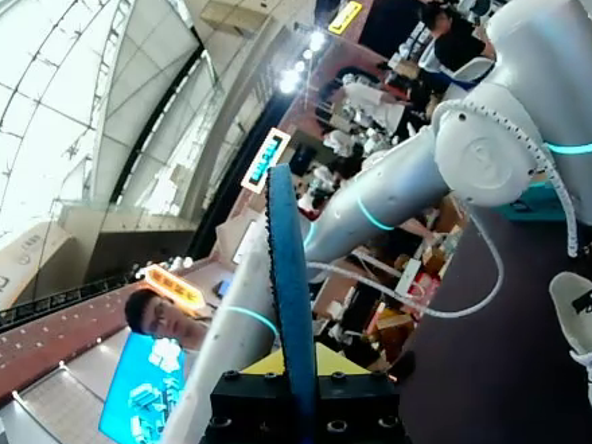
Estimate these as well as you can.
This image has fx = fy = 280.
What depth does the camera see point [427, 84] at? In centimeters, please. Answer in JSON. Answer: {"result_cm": 425.4}
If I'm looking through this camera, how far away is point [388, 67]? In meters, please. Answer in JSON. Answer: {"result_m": 5.399}
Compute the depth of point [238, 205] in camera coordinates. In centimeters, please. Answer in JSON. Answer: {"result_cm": 744.8}
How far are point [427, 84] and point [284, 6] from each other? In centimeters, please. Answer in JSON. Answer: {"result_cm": 351.1}
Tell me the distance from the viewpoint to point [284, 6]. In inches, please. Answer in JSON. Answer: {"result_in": 193.4}
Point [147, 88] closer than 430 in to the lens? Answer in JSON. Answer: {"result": true}
